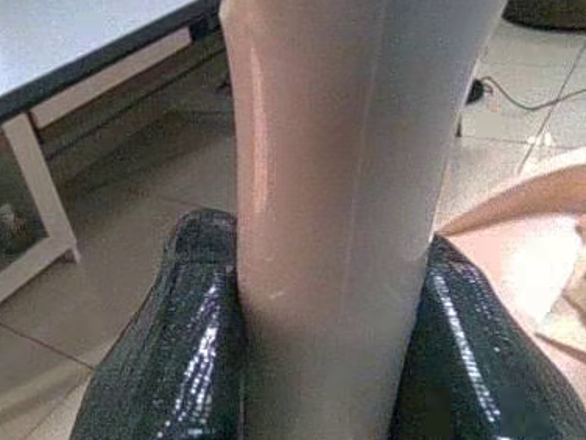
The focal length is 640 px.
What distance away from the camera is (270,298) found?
6.6 cm

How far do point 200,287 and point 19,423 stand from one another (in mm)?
1102

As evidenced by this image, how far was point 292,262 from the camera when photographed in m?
0.063

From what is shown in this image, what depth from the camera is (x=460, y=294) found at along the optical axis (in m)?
0.073

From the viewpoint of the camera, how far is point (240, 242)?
67mm

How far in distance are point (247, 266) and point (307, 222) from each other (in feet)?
0.034

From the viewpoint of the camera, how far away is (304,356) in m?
0.069

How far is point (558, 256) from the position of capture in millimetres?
632

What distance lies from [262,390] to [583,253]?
618 mm

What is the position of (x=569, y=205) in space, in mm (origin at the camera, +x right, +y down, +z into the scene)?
(266, -15, 626)

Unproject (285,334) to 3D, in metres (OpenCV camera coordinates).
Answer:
(-0.001, 0.012, 0.067)

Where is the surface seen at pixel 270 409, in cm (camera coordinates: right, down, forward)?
(-0.3, 2.2, 7.3)

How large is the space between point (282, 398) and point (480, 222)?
24.42 inches

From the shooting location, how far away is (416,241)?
0.064 metres

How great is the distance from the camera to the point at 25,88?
511 mm

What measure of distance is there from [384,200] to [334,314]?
0.045ft

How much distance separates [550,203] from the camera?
2.075 ft
